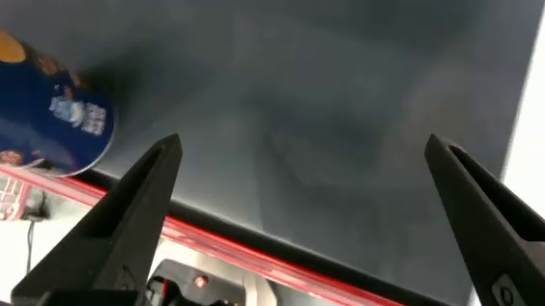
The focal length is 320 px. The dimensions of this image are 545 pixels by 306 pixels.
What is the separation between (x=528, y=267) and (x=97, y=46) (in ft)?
0.81

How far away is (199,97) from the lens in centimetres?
19.5

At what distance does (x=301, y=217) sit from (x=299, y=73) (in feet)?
0.28

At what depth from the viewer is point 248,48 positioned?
19.7cm

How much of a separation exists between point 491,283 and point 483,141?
0.359 ft

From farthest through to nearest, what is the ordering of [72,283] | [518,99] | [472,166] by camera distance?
[518,99], [472,166], [72,283]

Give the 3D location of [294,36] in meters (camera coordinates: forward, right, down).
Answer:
(0.195, 0.013, -0.072)

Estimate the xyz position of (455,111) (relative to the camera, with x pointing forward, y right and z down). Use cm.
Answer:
(17.2, 10.1, -2.3)

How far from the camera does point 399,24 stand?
0.19m

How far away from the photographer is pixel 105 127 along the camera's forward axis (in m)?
0.19

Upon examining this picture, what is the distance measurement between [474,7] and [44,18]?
0.28 metres

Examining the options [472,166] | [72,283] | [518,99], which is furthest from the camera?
[518,99]

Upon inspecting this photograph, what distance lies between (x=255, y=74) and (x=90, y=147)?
0.11 m

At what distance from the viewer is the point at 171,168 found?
0.12 meters

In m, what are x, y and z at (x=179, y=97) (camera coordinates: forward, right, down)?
(0.198, -0.058, -0.035)

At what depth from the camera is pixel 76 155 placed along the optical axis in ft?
0.60

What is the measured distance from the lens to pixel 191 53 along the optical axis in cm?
20.2

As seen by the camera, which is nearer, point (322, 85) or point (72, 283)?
point (72, 283)

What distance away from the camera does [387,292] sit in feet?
0.54

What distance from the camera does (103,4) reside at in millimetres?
220

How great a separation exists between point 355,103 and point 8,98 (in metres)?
0.17

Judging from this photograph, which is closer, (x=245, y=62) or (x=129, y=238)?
(x=129, y=238)

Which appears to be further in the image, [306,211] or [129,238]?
[306,211]
